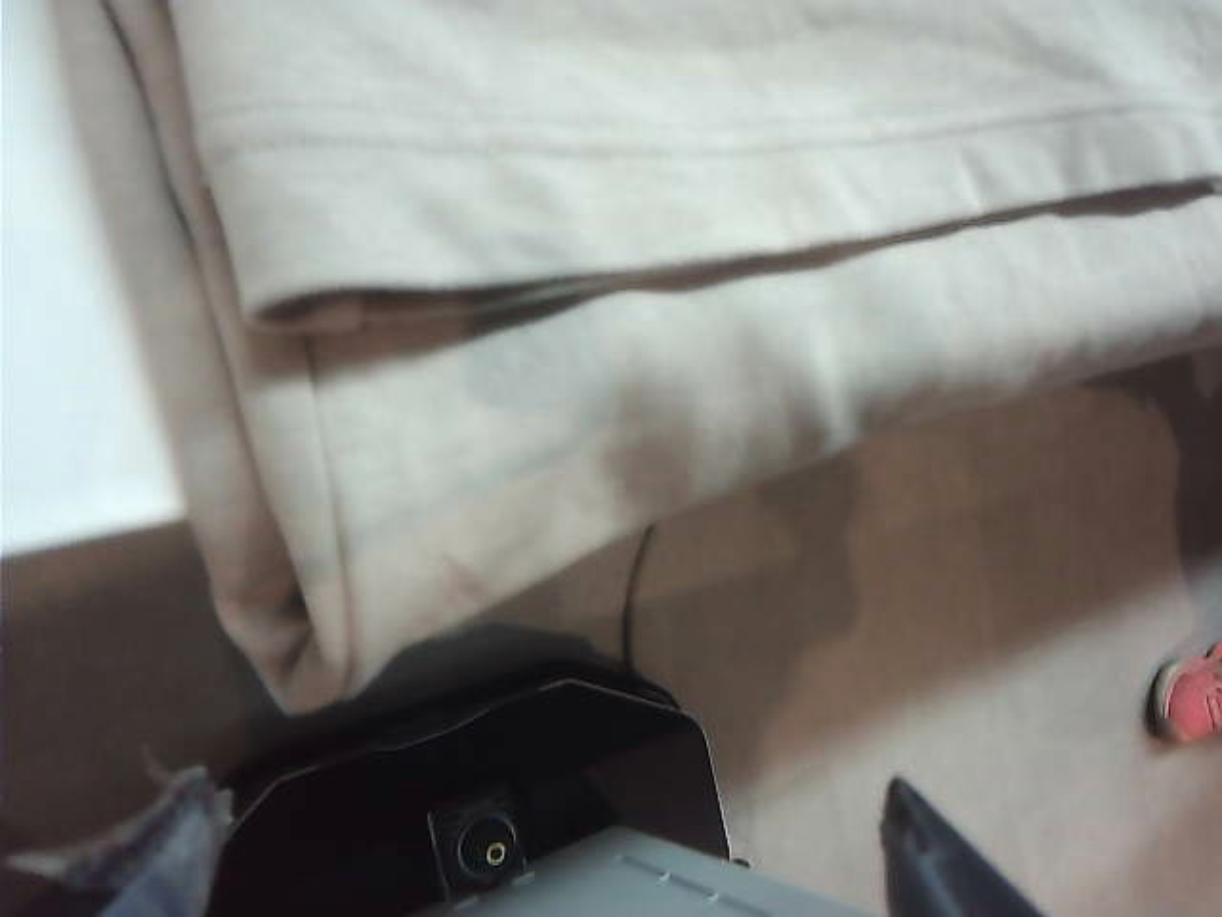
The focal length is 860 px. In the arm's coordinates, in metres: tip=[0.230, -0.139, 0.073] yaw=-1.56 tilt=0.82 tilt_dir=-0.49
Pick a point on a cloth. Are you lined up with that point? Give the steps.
Cloth: pixel (554, 276)
Where the gripper would land, going straight down: (423, 747)
Offset right in the picture ~ 0.009 m
Offset up in the picture ~ 0.073 m
Picture right, in the arm's axes = (cos(yaw), sin(yaw)) = (cos(-1.56), sin(-1.56)) = (0.011, -1.000)
Picture up, in the arm's axes = (-sin(yaw), cos(yaw)) = (1.000, 0.011)
Move = offset right * picture right + offset up * picture up = 0.009 * (0.011, -1.000) + 0.073 * (1.000, 0.011) = (0.073, -0.008) m
Goal = tip + move = (0.230, -0.139) + (0.073, -0.008) = (0.303, -0.147) m
Distance to move = sqrt(0.073**2 + (-0.008)**2) = 0.073 m
Lined up (within 0.02 m)? 0.073 >= 0.02, so no
